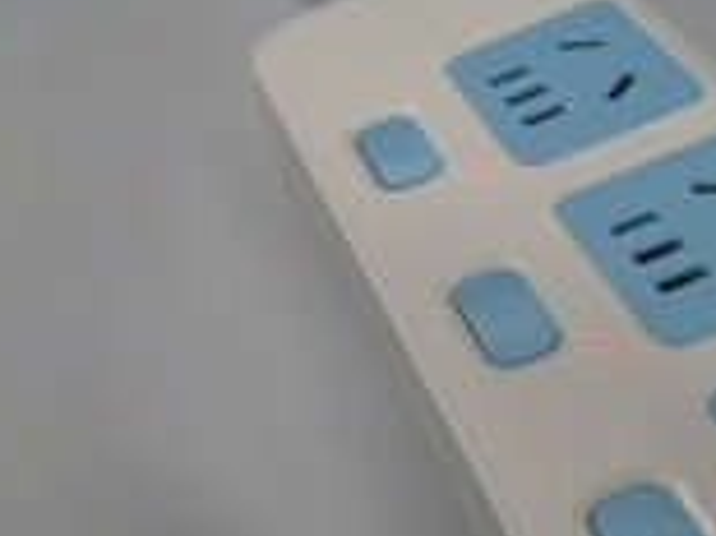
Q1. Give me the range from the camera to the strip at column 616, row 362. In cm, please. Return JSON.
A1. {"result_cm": 14.9}

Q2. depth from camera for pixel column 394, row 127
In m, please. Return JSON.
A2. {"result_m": 0.187}

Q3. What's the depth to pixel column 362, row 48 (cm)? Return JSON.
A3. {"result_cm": 20.3}

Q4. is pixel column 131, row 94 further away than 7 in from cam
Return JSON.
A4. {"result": true}

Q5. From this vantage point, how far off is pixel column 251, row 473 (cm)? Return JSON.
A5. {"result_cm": 17.9}

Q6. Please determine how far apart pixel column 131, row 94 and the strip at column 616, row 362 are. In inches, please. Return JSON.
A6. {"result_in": 6.0}

